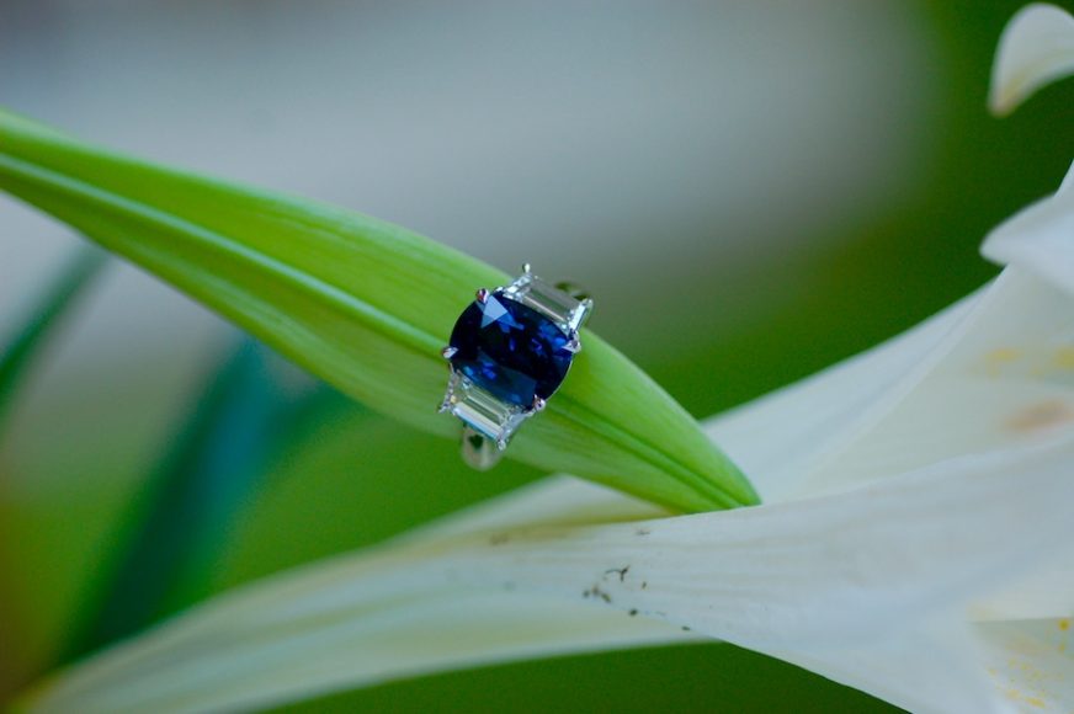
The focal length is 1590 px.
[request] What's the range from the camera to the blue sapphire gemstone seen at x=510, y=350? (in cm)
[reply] 12.2
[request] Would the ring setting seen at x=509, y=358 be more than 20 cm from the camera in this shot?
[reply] no
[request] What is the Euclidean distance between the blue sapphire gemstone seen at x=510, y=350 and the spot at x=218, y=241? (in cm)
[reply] 2.3
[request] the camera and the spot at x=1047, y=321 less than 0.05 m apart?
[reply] no
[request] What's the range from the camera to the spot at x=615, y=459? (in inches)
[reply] 4.6
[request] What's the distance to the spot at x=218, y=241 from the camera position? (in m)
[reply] 0.117
